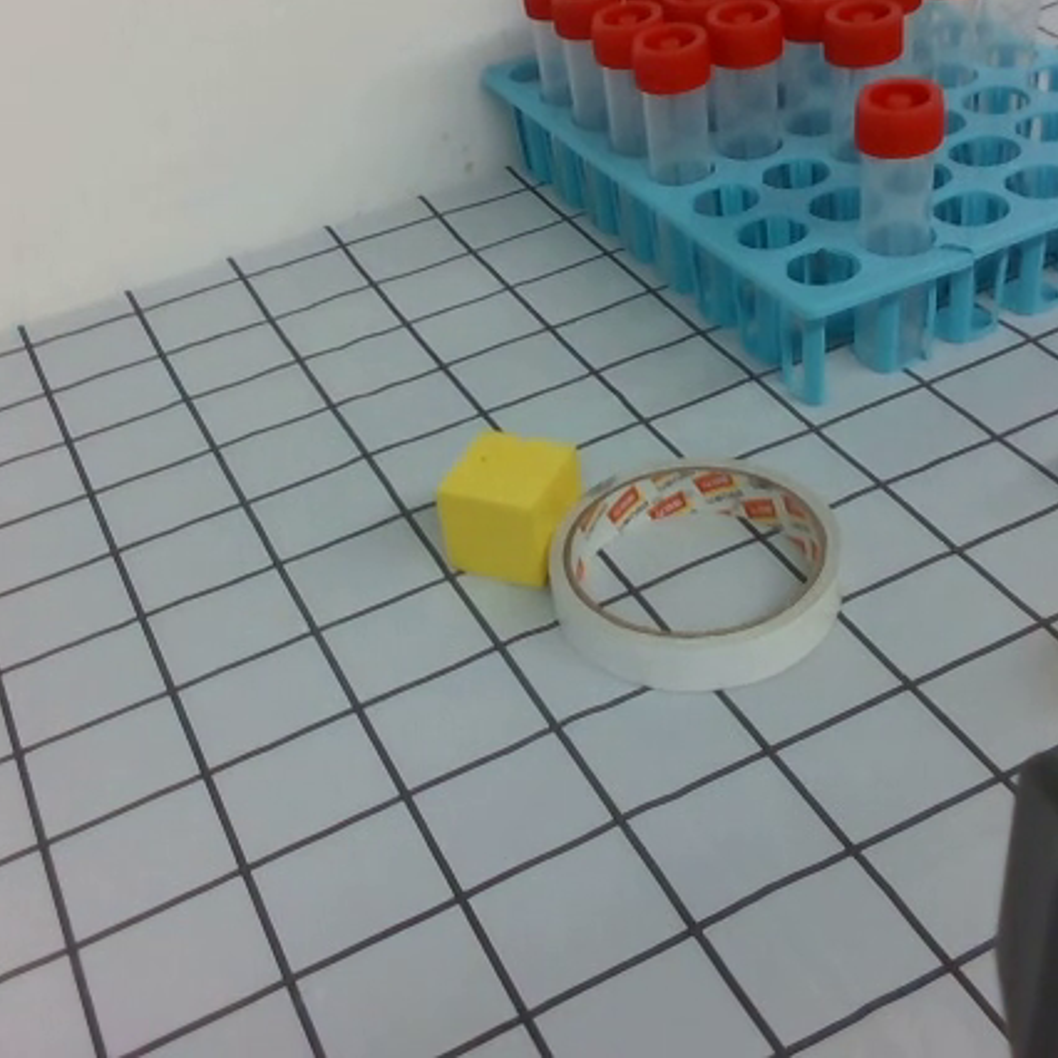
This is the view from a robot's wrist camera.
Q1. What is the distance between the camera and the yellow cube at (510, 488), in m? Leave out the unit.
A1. 0.481

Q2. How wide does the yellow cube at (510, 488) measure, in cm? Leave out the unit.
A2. 4.1

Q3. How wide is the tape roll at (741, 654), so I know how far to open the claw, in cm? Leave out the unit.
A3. 8.8

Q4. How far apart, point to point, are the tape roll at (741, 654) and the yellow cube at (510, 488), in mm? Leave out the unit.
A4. 92

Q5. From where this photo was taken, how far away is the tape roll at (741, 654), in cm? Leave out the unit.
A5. 44.5

